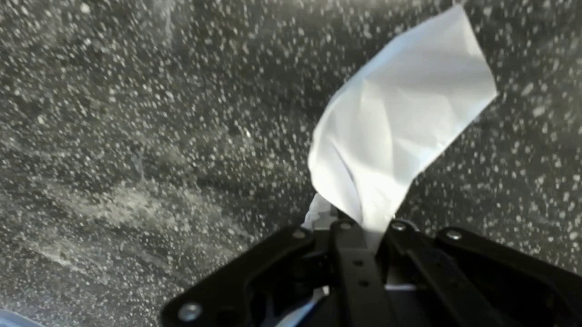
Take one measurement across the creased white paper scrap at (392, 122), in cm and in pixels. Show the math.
Real size ≈ 8.6 cm
Edges: (327, 201), (471, 27)
Size in pixels = √((471 − 327)² + (201 − 27)²) = 226 px
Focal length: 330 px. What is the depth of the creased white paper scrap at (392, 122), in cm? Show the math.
Depth = focal length × real size ÷ size in pixels = 330 × 8.6 ÷ 226 = 12.6 cm
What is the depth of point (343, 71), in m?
0.15
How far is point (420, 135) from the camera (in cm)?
13.0
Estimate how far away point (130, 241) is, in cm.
23.1
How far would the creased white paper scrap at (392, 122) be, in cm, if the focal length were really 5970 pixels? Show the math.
Depth = focal length × real size ÷ size in pixels = 5970 × 8.6 ÷ 226 = 227.2 cm
